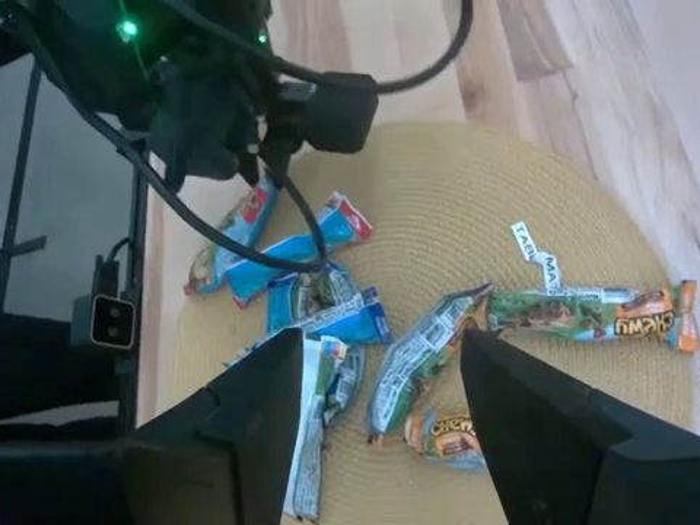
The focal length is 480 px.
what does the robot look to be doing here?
Picking up or sorting packaged snack bars
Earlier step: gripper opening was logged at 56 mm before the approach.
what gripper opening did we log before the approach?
56 mm
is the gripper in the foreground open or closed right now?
It's open, with a gap between the two dark fingers.
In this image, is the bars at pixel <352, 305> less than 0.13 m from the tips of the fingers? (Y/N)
N.
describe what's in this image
A wrist camera view looks down past two dark gripper fingers at several wrapped snack bars on a round woven tan mat over a light wood surface, with another dark robot arm and cables at the upper left.
